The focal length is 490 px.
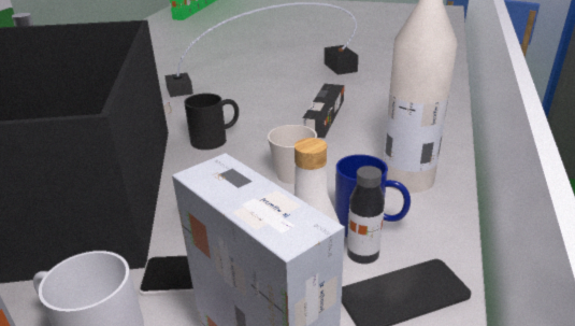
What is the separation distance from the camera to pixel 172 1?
1706mm

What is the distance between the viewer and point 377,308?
0.565 metres

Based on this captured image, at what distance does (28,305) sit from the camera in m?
0.600

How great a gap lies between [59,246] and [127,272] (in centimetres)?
14.9

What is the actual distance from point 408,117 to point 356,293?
11.03 inches

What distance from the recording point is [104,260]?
55.8 centimetres

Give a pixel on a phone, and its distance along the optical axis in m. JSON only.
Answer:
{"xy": [402, 295], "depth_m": 0.581}

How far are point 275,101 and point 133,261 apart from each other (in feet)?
1.867

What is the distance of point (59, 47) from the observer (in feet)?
2.890

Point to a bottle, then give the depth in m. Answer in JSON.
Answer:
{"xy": [365, 216], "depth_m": 0.604}

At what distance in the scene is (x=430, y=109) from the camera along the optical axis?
0.711 metres

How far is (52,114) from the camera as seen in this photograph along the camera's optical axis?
3.079 feet

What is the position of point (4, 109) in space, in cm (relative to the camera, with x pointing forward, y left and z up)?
(92.3, 51.7, 9.7)

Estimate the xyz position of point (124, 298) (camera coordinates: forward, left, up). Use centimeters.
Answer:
(51.0, 17.1, -14.2)

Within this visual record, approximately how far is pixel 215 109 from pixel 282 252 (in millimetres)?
590

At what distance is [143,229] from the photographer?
0.661 m
